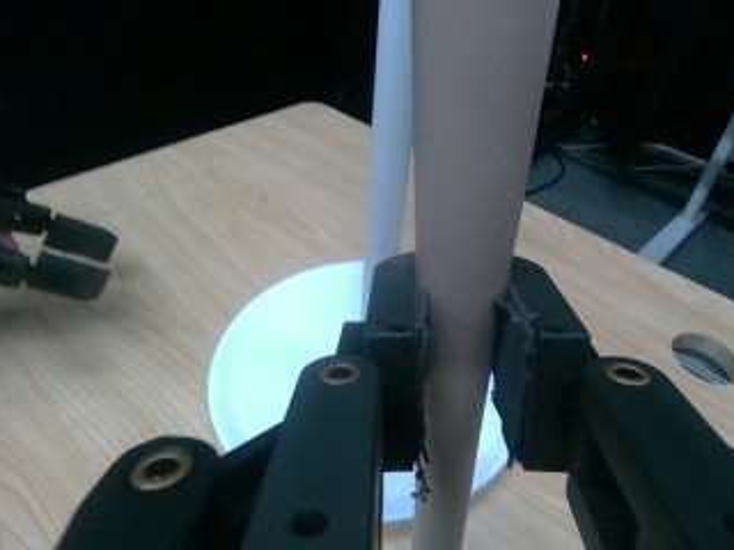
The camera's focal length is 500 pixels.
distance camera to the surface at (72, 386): 13 in.
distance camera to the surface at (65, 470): 11 in.
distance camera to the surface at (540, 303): 3 in.
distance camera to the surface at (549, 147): 78 in.
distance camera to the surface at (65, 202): 19 in.
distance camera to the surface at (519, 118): 3 in.
